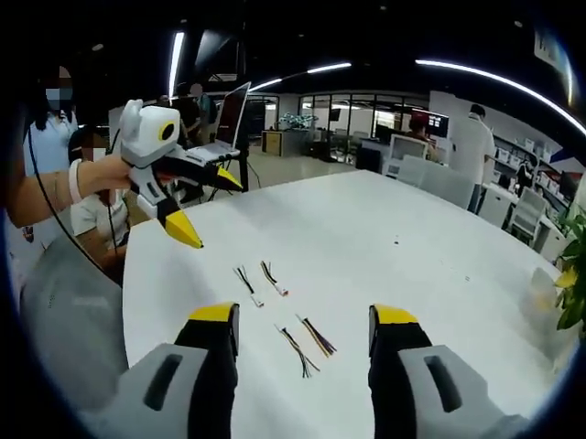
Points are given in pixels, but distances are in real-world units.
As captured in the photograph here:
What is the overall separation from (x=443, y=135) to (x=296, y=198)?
321.1 cm

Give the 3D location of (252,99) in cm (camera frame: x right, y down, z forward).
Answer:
(-151.6, -395.4, 518.0)

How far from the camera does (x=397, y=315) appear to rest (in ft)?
0.274

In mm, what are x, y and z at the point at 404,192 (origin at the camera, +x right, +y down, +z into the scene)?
(485, -137, 796)

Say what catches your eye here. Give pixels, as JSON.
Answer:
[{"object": "seated person", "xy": [92, 216]}]

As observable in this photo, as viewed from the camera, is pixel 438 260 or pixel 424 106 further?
pixel 424 106

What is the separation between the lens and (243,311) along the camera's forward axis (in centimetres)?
26.3

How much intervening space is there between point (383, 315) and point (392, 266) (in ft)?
1.039

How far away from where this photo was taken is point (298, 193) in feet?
2.263

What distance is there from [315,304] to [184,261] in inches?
10.83

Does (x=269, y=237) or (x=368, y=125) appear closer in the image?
(x=269, y=237)

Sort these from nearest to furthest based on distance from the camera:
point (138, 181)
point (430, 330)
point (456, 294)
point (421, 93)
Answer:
point (138, 181), point (430, 330), point (456, 294), point (421, 93)

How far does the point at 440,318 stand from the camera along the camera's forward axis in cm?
23.5

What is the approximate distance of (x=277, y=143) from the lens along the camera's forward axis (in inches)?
192.28

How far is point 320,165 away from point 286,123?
2245 millimetres

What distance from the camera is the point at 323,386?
16.6 centimetres

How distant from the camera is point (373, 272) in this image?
1.147 feet

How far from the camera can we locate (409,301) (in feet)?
0.916
